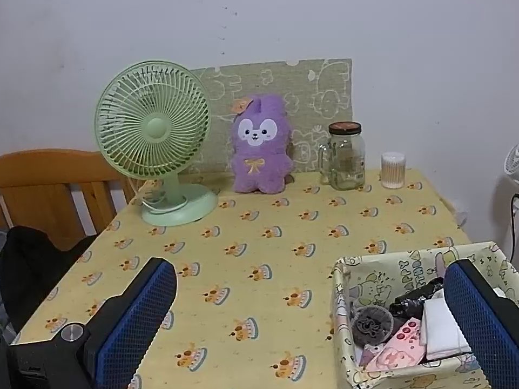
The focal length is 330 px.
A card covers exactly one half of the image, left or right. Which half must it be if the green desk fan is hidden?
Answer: left
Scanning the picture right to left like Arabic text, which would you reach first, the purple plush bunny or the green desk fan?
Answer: the purple plush bunny
